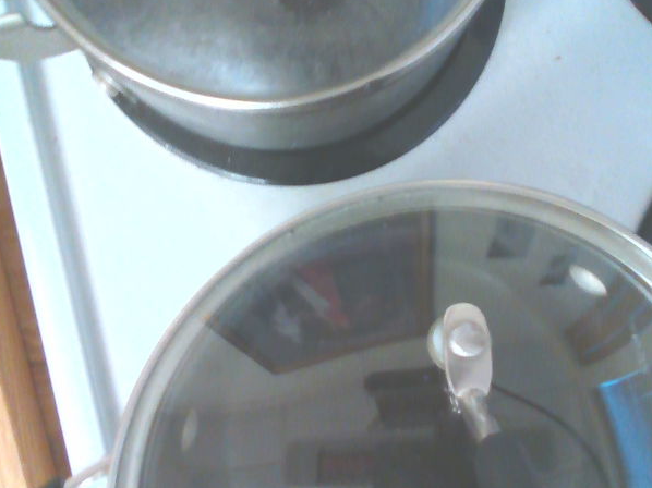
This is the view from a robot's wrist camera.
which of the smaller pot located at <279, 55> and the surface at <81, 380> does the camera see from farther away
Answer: It would be the surface at <81, 380>.
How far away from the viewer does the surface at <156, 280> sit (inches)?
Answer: Around 11.1 inches.
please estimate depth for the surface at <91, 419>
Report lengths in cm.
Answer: Roughly 27.8 centimetres from the viewpoint.
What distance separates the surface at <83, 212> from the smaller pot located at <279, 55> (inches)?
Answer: Around 5.1 inches.
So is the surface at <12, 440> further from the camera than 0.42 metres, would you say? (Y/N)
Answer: N.
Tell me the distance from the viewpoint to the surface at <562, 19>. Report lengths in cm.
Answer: Approximately 28.5 centimetres.
